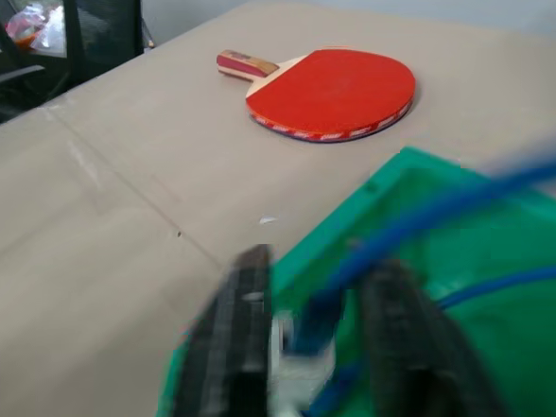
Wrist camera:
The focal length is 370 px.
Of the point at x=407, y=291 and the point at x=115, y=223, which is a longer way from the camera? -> the point at x=115, y=223
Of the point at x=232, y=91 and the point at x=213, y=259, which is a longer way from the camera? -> the point at x=232, y=91
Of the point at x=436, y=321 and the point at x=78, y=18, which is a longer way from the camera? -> the point at x=78, y=18
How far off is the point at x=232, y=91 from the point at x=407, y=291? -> 15.8 inches
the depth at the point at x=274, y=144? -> 13.3 inches
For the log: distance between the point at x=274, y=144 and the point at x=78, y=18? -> 36.1 inches
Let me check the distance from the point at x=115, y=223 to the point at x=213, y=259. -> 4.3 inches
